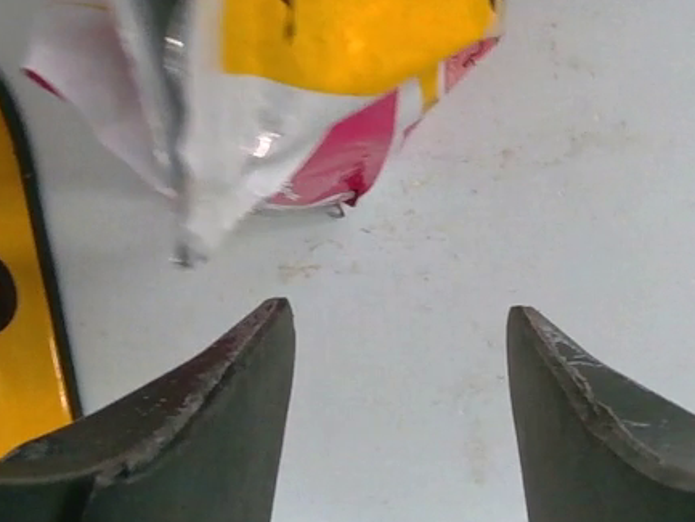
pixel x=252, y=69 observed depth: 140mm
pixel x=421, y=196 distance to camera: 365mm
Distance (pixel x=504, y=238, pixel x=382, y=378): 102mm
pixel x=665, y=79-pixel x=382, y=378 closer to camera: pixel x=665, y=79
